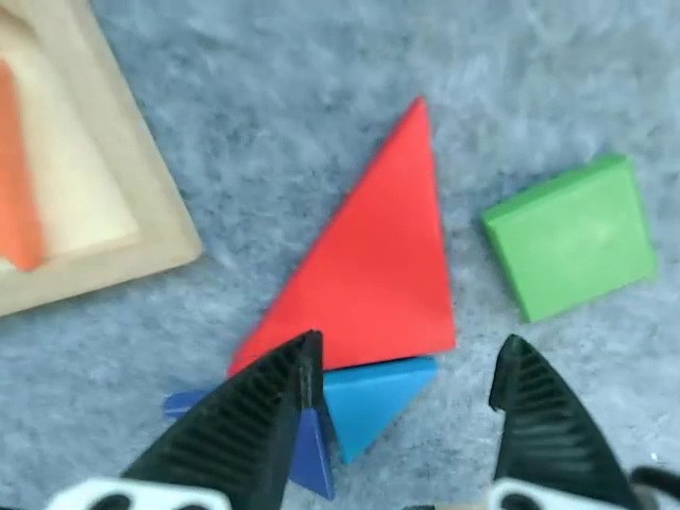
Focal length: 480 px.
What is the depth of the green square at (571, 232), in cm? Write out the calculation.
Actual span ≈ 3.3 cm
Opposite edges: (550, 179), (597, 296)
Span in pixels = sqrt((597 - 550)^2 + (296 - 179)^2) = 126 px
Depth = focal length * actual span / span in pixels = 480 * 3.3 / 126 = 12.6 cm
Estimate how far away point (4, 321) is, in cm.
13.7
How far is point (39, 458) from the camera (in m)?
0.162
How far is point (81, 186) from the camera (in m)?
0.116
